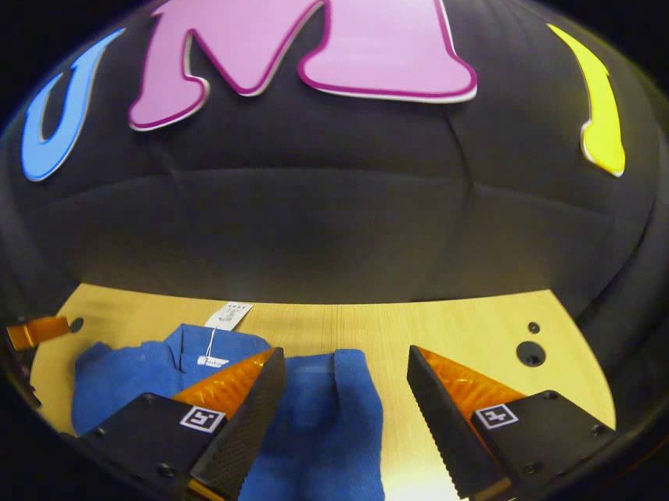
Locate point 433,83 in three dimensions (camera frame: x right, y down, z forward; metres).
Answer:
(0.084, -0.168, 0.161)

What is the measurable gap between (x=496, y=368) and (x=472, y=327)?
0.284 ft

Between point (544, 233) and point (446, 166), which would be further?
point (544, 233)

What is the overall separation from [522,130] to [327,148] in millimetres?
209

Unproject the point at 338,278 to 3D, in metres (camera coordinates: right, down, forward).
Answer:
(0.005, 0.045, 0.351)

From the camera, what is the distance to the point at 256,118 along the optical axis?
0.657 feet

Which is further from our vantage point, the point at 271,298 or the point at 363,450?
the point at 271,298

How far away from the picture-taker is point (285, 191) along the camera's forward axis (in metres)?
0.258

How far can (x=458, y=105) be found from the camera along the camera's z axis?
17.6cm

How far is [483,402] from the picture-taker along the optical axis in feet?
0.235

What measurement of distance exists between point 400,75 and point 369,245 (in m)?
0.219

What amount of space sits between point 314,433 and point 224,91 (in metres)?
0.386

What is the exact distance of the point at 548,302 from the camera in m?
0.342

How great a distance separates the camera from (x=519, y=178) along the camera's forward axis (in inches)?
8.65

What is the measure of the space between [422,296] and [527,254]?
7.46 inches

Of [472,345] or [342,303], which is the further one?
[342,303]

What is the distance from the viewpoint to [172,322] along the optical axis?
1.173 ft

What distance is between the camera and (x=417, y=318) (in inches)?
13.88

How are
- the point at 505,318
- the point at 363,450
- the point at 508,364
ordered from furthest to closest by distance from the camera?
the point at 505,318, the point at 508,364, the point at 363,450

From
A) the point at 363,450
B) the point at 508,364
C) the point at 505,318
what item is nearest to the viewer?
the point at 363,450

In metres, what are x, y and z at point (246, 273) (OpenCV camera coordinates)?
(-0.131, 0.038, 0.354)

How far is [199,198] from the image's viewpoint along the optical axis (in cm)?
26.4

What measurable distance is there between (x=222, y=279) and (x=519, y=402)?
1.294ft
